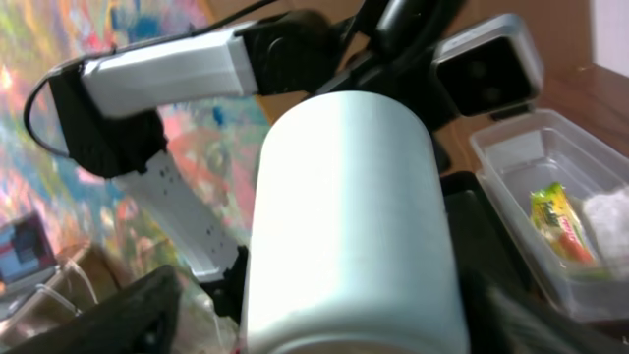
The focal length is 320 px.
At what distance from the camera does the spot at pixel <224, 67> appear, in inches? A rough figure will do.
11 in
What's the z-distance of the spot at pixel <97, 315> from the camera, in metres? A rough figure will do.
0.06 m
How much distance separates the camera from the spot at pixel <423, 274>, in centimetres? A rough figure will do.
8 cm
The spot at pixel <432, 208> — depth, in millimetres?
97 mm
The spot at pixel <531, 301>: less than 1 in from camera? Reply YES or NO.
NO
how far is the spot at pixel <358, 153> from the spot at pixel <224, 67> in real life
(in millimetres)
212 mm
